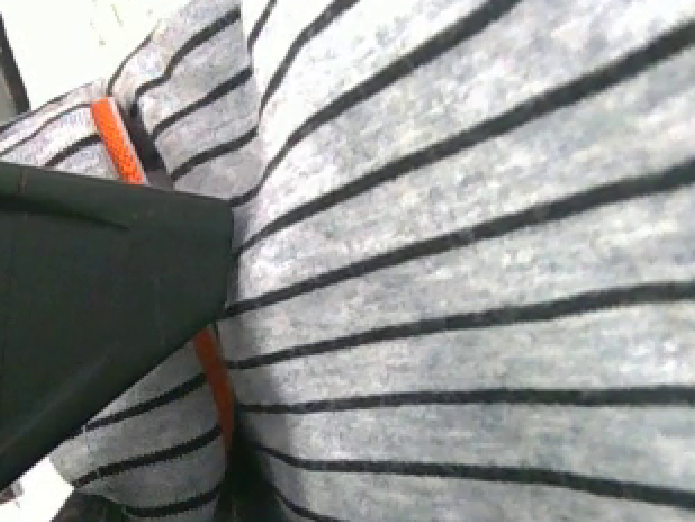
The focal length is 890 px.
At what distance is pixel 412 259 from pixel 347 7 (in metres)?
0.022

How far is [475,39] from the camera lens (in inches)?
2.68

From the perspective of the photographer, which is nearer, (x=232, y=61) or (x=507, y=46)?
(x=507, y=46)

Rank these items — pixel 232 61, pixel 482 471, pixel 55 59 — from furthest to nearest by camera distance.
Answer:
pixel 55 59, pixel 232 61, pixel 482 471

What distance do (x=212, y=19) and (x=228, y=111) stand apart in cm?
1.1

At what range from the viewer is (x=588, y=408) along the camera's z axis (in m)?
0.071

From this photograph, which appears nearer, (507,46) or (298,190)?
(507,46)

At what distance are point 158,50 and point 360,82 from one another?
44 mm

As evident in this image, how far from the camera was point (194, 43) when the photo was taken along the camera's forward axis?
108 mm

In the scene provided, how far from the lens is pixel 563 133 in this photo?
0.217 feet

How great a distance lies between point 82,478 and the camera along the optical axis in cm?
11.5

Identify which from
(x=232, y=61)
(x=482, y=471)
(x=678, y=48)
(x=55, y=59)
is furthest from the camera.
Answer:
(x=55, y=59)

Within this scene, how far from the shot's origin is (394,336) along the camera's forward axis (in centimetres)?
8.7

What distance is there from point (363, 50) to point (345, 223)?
1.7cm

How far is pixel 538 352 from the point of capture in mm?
74

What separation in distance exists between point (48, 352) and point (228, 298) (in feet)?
0.087

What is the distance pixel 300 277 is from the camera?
95mm

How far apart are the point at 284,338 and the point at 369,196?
2.4 cm

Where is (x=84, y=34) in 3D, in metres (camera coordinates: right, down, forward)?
(-0.046, -0.039, 0.152)

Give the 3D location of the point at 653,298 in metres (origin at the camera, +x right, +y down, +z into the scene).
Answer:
(0.021, 0.003, 0.065)

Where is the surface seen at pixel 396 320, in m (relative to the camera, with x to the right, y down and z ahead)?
(0.005, 0.006, 0.086)

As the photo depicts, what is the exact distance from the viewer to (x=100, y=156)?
0.118 m
